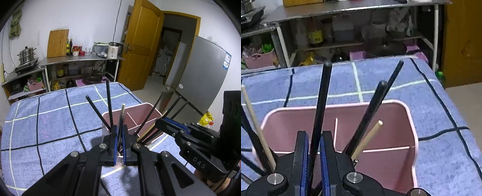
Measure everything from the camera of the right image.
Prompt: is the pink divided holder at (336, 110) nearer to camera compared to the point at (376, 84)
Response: yes

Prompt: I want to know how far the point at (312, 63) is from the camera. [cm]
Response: 157.9 centimetres or so.

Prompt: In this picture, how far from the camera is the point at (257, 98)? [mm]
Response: Approximately 467 millimetres.

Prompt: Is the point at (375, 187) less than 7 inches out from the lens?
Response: yes

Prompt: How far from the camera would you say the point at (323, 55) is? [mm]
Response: It's roughly 1638 millimetres from the lens.

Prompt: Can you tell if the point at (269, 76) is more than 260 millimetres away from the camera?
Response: yes

